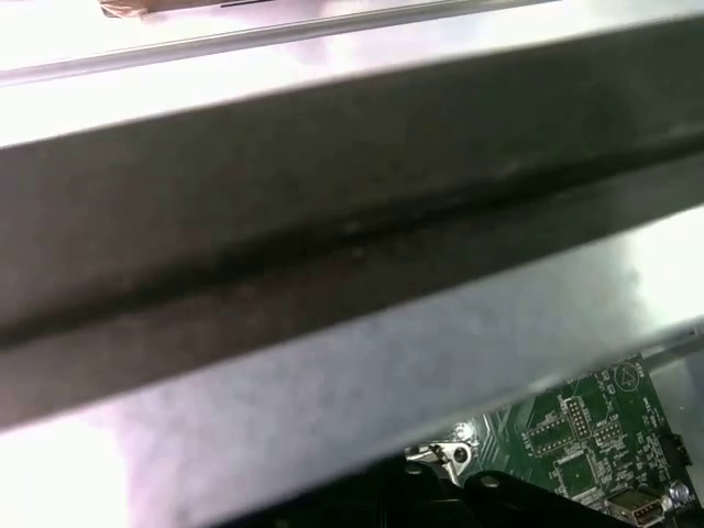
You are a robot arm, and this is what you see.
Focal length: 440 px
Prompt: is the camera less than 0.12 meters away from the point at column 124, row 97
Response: no

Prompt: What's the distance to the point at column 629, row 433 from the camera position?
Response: It's 0.185 meters away.

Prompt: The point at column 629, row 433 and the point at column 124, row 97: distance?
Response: Approximately 0.266 meters.

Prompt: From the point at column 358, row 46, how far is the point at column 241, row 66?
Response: Estimated: 0.058 meters.

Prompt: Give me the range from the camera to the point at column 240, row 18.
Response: Estimated at 0.210 meters.

